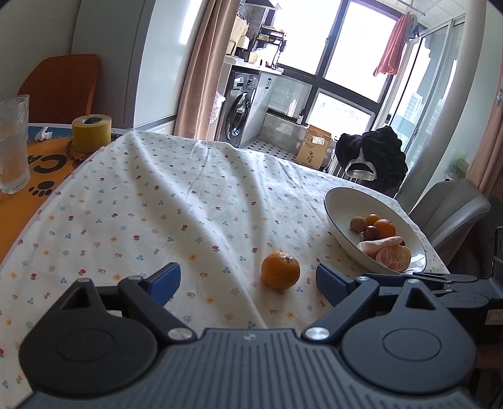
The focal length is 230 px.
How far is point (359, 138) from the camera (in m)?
1.214
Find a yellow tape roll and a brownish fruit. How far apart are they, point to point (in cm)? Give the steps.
Yellow tape roll: at (91, 131), depth ~ 32.0 cm
Brownish fruit: at (280, 270), depth ~ 21.9 cm
Gap in the image plane ~ 35.8 cm
Depth gap = 32.0 - 21.9 = 10.1 cm
Total distance = sqrt(gap in the image plane**2 + depth gap**2) = sqrt(35.8**2 + 10.1**2) = 37.2 cm
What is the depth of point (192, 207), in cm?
28.1
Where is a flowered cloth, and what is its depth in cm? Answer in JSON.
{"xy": [152, 200], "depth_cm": 27.9}
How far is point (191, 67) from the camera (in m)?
0.954
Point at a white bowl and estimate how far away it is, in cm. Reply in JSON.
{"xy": [345, 203], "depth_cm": 38.4}
